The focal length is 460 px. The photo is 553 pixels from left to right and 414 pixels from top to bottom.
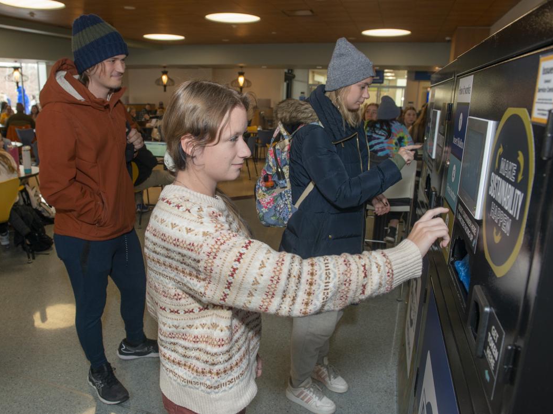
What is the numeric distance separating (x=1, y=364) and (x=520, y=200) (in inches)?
109

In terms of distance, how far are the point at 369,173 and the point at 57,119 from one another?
1238mm

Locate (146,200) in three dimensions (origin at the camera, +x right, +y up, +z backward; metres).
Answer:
(-1.94, 0.09, -6.78)

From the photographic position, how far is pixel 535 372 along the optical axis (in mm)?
610

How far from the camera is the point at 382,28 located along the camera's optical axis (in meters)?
9.24

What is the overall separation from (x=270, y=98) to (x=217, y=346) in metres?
17.7

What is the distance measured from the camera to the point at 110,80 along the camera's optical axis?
1.92m

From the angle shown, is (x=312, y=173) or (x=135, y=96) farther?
(x=135, y=96)

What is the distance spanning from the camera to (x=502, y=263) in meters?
0.71

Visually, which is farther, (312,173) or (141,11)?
(141,11)

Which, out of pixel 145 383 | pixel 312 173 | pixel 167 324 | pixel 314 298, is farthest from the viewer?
pixel 145 383

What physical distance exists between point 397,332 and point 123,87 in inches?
87.4

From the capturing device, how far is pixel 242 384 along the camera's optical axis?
1205mm

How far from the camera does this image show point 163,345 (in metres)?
1.21

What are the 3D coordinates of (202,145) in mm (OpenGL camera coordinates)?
(-174, 147, -1078)

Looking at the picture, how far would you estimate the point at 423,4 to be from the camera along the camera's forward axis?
6.77 m

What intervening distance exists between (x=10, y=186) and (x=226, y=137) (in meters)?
3.59

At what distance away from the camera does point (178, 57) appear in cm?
1291

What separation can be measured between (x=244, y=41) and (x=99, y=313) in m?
10.6

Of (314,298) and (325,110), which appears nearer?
(314,298)

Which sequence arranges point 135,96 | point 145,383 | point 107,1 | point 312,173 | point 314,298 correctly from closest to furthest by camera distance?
1. point 314,298
2. point 312,173
3. point 145,383
4. point 107,1
5. point 135,96

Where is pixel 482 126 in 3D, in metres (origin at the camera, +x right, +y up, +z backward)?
(0.40, 0.16, -0.91)

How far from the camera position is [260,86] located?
18.2m
